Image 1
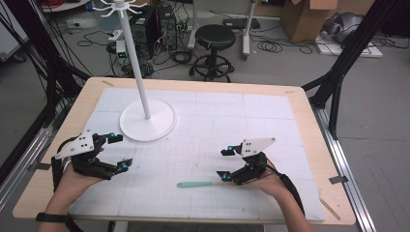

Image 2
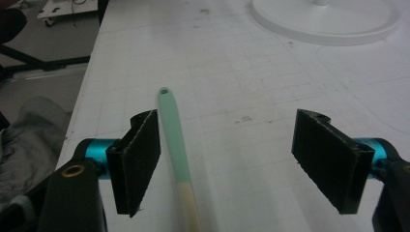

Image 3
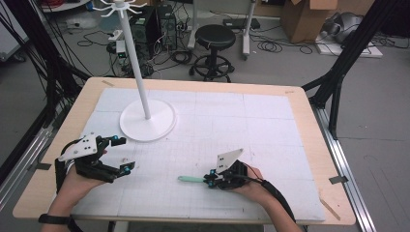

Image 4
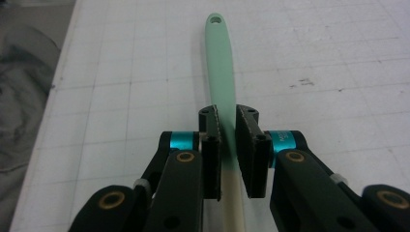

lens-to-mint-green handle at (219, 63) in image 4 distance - 0.116 meters
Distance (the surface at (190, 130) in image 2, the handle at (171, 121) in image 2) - 0.019 meters
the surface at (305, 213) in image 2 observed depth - 0.136 meters
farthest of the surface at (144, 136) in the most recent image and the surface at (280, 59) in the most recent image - The surface at (280, 59) in the most recent image
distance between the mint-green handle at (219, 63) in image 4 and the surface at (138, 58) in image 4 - 0.061 meters
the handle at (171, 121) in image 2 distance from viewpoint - 0.190 meters
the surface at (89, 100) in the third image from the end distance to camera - 0.216 meters
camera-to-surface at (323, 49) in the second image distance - 0.258 meters
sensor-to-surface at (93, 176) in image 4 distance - 0.108 meters
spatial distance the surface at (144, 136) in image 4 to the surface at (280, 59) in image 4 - 0.102 meters
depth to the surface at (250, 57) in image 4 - 0.143 meters
